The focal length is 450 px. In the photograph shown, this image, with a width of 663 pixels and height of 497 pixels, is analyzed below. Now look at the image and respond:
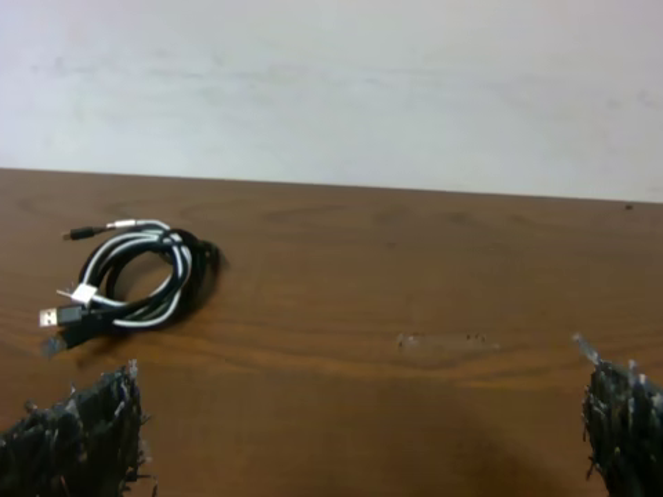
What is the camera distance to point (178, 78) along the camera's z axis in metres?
0.56

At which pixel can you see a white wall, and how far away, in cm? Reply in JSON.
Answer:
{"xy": [358, 83], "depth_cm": 54.6}

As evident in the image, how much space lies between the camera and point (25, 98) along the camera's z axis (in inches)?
23.61

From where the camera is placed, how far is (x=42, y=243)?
0.47 meters

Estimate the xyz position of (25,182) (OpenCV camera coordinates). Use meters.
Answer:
(-0.403, -0.087, 0.608)

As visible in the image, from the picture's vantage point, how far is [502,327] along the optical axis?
1.205 feet

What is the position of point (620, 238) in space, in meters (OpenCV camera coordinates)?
(0.338, -0.012, 0.503)

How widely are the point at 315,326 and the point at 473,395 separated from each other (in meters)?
0.13

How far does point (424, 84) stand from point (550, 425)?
0.41m

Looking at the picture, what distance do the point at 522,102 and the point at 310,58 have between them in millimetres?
265

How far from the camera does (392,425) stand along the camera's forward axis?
0.28m

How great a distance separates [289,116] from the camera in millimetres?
574

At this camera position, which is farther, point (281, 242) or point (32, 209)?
point (32, 209)

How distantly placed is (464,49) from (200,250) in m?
0.38

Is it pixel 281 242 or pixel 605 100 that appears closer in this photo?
pixel 281 242

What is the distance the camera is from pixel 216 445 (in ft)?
0.90

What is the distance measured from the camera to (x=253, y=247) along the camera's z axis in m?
0.47

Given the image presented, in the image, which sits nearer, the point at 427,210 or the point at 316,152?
the point at 427,210
